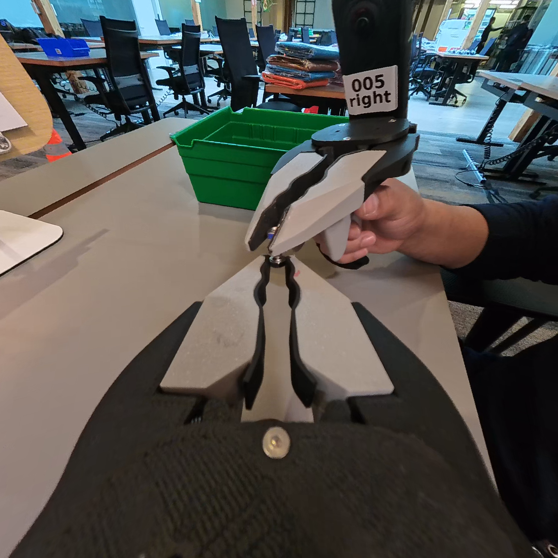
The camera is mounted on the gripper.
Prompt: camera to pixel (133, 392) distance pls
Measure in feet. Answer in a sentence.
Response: The camera sees pixel (133, 392) at a depth of 0.2 feet.

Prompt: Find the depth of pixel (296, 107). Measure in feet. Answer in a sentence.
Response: The distance between the camera and pixel (296, 107) comes out to 6.8 feet.

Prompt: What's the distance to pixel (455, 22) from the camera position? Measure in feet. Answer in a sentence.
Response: Pixel (455, 22) has a depth from the camera of 15.9 feet.

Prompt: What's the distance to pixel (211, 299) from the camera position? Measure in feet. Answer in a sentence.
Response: Pixel (211, 299) is at a depth of 0.3 feet.

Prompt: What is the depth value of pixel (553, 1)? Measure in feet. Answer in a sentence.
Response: The depth of pixel (553, 1) is 12.4 feet.

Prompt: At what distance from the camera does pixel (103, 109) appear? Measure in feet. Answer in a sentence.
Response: The image puts pixel (103, 109) at a depth of 9.4 feet.

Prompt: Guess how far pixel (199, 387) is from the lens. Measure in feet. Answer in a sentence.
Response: The distance between the camera and pixel (199, 387) comes out to 0.2 feet.

